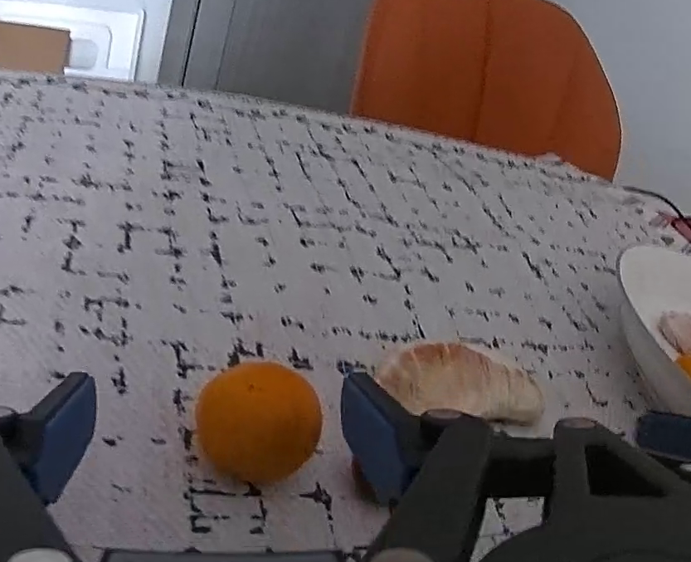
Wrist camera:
Operator: Kindly provide the distance between the pomelo segment near 461,392 and point 192,417.
Robot: 10.2 centimetres
Operator: Depth check: is point 427,295 in front of the pomelo segment near 461,392 from the camera's point of view? Yes or no?
Robot: no
Operator: I'd like the distance from the camera to the orange near 258,421.
Robot: It's roughly 17.3 centimetres from the lens.
